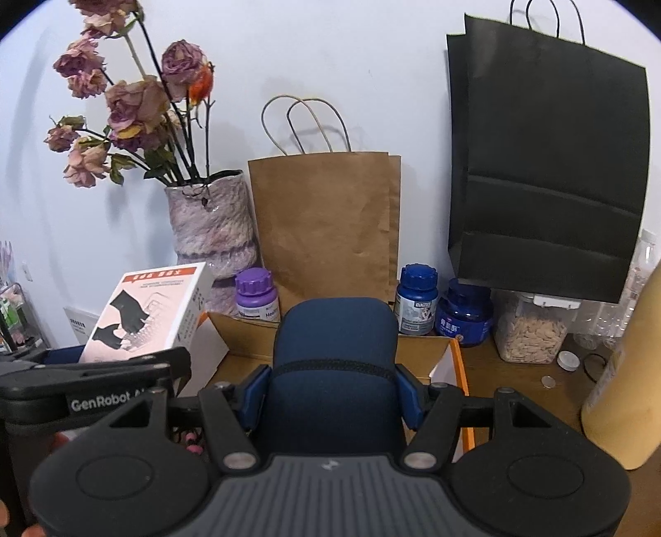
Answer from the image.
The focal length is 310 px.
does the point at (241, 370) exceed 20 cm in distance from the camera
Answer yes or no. yes
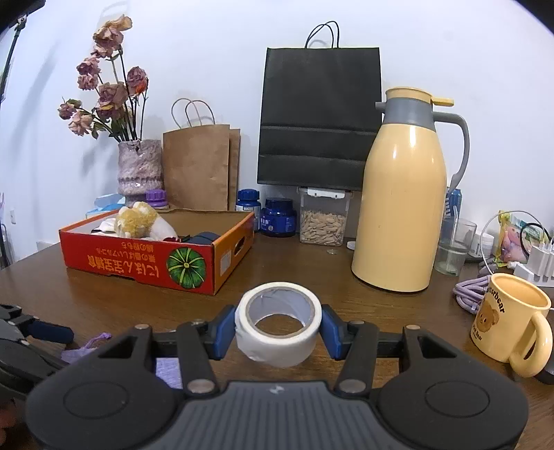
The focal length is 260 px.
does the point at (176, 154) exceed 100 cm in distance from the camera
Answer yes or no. no
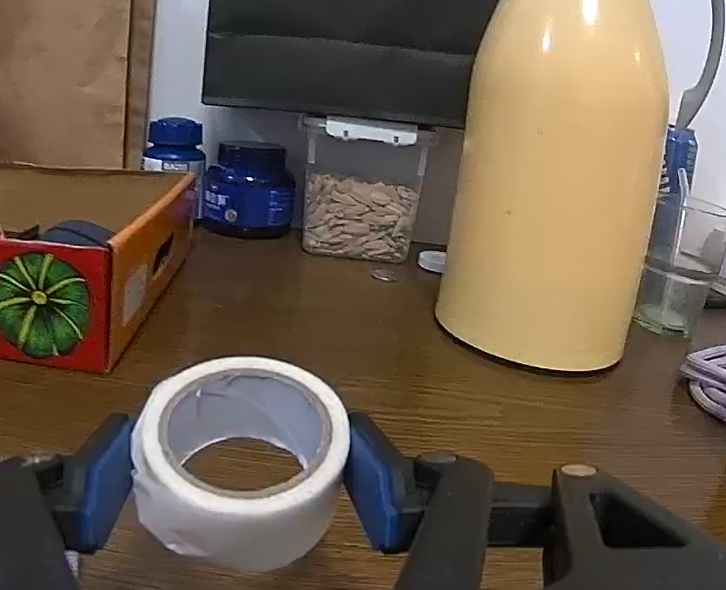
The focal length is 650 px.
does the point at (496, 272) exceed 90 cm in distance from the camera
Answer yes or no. no
